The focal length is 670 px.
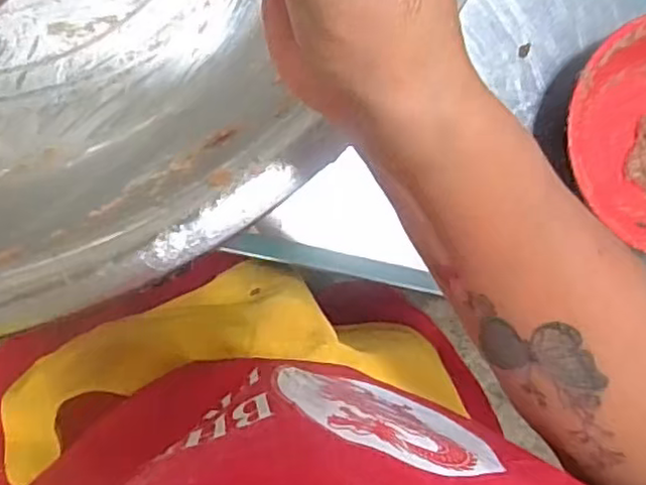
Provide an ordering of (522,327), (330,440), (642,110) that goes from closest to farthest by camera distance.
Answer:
(330,440) → (522,327) → (642,110)

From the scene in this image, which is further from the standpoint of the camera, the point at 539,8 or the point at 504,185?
the point at 539,8

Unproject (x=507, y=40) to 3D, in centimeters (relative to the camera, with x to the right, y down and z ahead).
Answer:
(14.1, -15.5, 51.7)

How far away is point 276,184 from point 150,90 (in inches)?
8.67

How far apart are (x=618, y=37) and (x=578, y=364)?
312mm

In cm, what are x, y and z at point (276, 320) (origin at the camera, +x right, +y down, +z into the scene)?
(-2.8, 4.6, 39.8)

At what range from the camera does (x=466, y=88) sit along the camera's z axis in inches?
7.92

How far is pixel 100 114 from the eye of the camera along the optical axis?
46.4cm

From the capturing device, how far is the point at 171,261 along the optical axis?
0.946 feet

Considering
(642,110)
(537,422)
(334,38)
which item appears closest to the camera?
(334,38)

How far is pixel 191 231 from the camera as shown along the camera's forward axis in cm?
28.9

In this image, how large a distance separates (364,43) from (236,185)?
12.3 cm

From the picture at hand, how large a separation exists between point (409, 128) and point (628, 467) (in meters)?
0.17

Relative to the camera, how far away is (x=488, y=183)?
211mm

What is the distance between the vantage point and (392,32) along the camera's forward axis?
0.594 ft

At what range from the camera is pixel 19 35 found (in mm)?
454

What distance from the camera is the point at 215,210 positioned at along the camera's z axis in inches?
11.45

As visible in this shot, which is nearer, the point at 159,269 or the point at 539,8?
the point at 159,269

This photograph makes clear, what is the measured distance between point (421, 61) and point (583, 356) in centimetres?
12.7

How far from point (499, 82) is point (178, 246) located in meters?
0.33

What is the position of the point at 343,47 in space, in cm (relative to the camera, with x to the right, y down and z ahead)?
(0.5, -5.4, 18.5)

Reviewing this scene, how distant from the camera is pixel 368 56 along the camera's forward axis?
185mm

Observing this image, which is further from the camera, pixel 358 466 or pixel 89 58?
pixel 89 58
